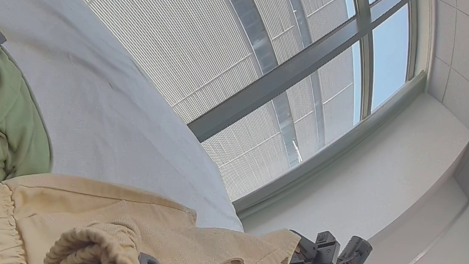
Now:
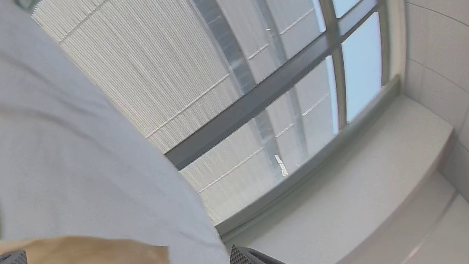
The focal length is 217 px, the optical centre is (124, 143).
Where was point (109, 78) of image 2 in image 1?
[132, 46]
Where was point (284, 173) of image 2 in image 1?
[299, 160]
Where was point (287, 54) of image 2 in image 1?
[312, 38]
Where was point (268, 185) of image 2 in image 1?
[281, 170]
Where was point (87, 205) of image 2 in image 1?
[124, 156]
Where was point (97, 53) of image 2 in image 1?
[121, 20]
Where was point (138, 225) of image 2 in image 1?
[168, 186]
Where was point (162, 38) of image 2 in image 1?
[189, 9]
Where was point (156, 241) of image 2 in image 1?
[186, 203]
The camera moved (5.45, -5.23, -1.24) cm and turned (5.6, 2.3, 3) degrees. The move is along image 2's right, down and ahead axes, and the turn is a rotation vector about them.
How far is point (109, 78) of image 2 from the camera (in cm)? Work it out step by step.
Match in image 1: (132, 46)
Lens distortion: small
With the camera's turn undone = (132, 46) rotated by (-5.6, -2.3, -3) degrees = (119, 70)
Parallax in x = 119 - 109 = 10 px
Pixels from centre = 119 - 124 = -5 px
Depth = (focal length * move right - pixels from centre * move ahead) / parallax = (217 * 5.45 - (-5) * (-1.24)) / 10 = (1182.65 - 6.2) / 10 = 1176.45 / 10 = 117.6 cm
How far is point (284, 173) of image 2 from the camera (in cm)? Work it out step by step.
Match in image 1: (299, 160)
Lens distortion: too large to triangulate
Estimated depth ≈ 171.6 cm
